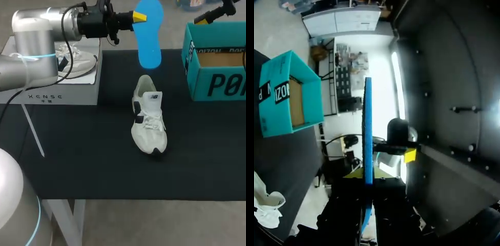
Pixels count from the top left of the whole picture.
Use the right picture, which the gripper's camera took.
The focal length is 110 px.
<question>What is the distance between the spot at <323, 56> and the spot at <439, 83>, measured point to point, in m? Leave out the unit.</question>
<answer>3.319</answer>
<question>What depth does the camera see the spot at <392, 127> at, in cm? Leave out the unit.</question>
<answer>31.6</answer>
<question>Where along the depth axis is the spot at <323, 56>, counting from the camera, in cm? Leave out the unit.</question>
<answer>249.2</answer>
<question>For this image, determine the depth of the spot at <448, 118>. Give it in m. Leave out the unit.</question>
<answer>2.262</answer>
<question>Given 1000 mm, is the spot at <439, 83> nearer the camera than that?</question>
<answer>no</answer>
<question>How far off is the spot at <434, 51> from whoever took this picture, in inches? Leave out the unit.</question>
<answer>85.3</answer>
